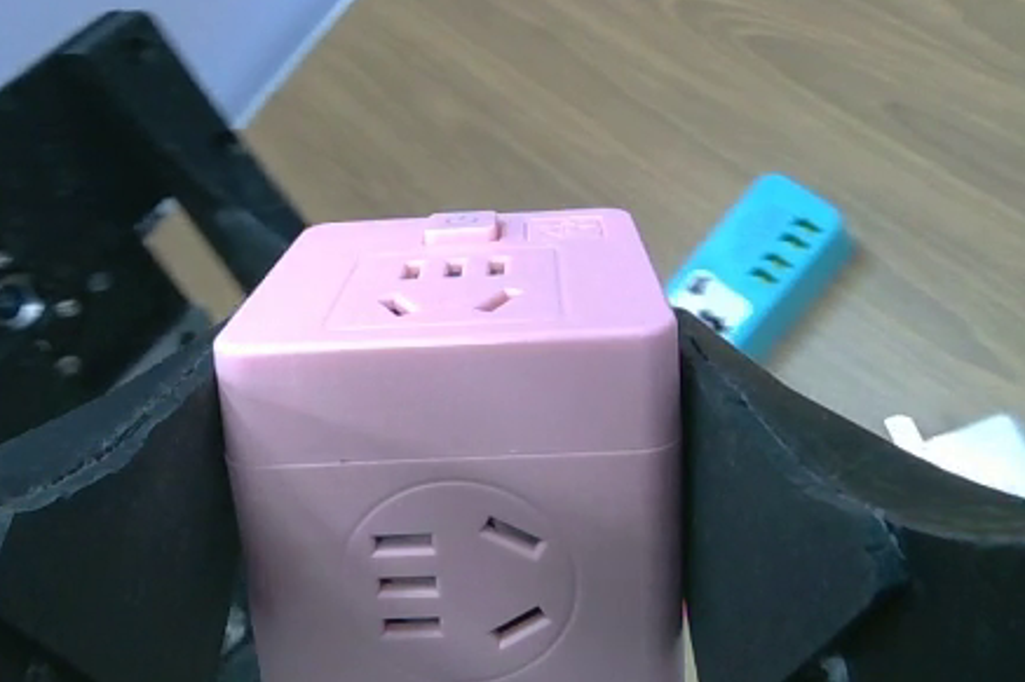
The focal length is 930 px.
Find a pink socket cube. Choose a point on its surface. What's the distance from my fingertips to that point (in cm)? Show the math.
Where the fingertips would meet: pixel (462, 330), depth ≈ 14.9 cm
Pink socket cube: pixel (451, 385), depth ≈ 11.0 cm
Forward = object depth − fingertip depth = 11.0 − 14.9 = -3.9 cm
Right of the fingertips ≈ 0.0 cm
Down from the fingertips ≈ 0.2 cm
Total distance = √(forward² + right² + down²) = √((-3.9)² + 0.0² + 0.2²) = 3.9 cm
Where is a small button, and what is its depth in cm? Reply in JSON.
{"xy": [451, 226], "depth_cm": 15.2}
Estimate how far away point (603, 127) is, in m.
0.557
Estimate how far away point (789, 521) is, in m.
0.079
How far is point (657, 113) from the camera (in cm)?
54.2
